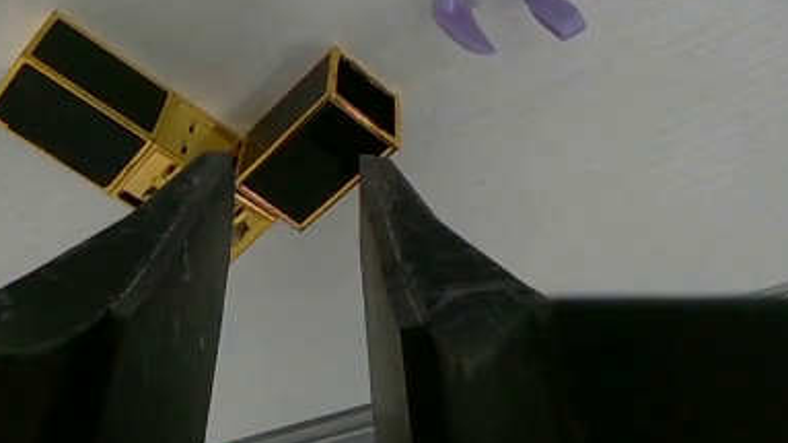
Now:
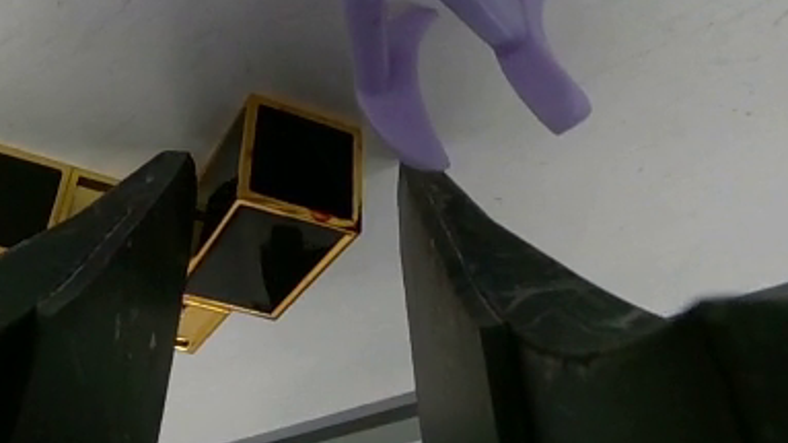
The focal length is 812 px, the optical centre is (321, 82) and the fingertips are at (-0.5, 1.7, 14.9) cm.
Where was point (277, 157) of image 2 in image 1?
[348, 85]
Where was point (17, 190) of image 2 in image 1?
[137, 96]
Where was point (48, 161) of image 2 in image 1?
[160, 83]
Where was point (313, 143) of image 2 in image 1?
[368, 89]
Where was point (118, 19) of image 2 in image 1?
out of view
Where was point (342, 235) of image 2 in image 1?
[385, 148]
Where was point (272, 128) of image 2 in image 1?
[345, 69]
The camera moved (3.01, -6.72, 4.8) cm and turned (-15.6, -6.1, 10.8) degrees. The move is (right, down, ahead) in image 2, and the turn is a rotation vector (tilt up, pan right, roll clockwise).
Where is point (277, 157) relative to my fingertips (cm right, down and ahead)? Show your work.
Same point in image 1: (348, 85)
Lens distortion: small
With the camera's turn undone = (348, 85) rotated by (15.6, 6.1, -10.8) degrees = (416, -155)
Shift in y = -155 - 157 = -312 px
Pixels from centre = -155 - 82 = -237 px
Depth = (focal length * move down - pixels from centre * move ahead) / shift = (812 * (-6.72) - (-237) * 4.8) / (-312) = (-5456.64 - (-1137.6)) / (-312) = -4319.04 / (-312) = 13.8 cm
Right of the camera = (x - centre x) * depth / focal length = (277 - 321) * 13.8 / 812 = -0.7 cm
Down from the camera = (y - centre y) * depth / focal length = (157 - 82) * 13.8 / 812 = 1.3 cm
From the fingertips = (right, down, depth) - fingertips = (-0.7, 1.3, 13.8) - (-0.5, 1.7, 14.9) = (-0.2, -0.4, -1.1) cm
Would closing now pinch that exact spot? maybe
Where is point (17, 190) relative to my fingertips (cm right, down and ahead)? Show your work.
Same point in image 1: (137, 96)
Lens distortion: small
With the camera's turn undone = (137, 96) rotated by (15.6, 6.1, -10.8) degrees = (207, -100)
Shift in y = -100 - 190 = -290 px
Pixels from centre = -100 - 82 = -182 px
Depth = (focal length * move down - pixels from centre * move ahead) / shift = (812 * (-6.72) - (-182) * 4.8) / (-290) = (-5456.64 - (-873.6)) / (-290) = -4583.04 / (-290) = 15.8 cm
Right of the camera = (x - centre x) * depth / focal length = (17 - 321) * 15.8 / 812 = -5.9 cm
Down from the camera = (y - centre y) * depth / focal length = (190 - 82) * 15.8 / 812 = 2.1 cm
From the fingertips = (right, down, depth) - fingertips = (-5.9, 2.1, 15.8) - (-0.5, 1.7, 14.9) = (-5.4, 0.4, 0.9) cm
Would closing now pinch that exact spot? no
